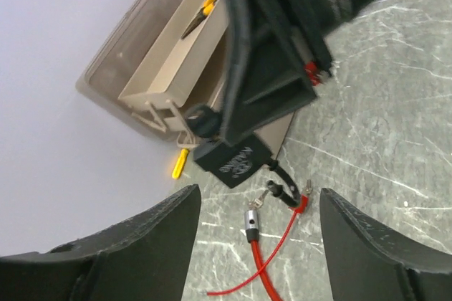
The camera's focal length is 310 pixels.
Sideways adjustment for the black lock at (231, 162)? [cm] Just the number. Use signs: + is right.
=> -3.0
What is the projected distance from the fingertips to the black lock at (231, 162) along the approach direction? [cm] Just the number.
=> 8.5
